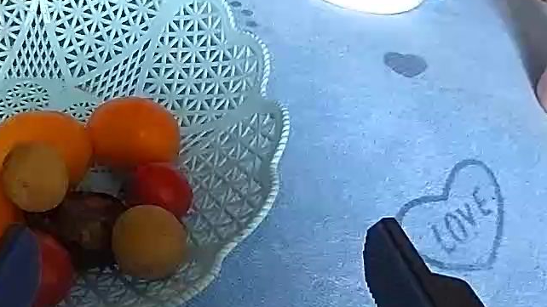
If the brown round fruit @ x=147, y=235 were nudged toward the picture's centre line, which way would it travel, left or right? right
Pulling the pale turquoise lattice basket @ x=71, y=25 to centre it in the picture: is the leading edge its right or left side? right
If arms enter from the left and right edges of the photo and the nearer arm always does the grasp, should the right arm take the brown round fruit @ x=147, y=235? no
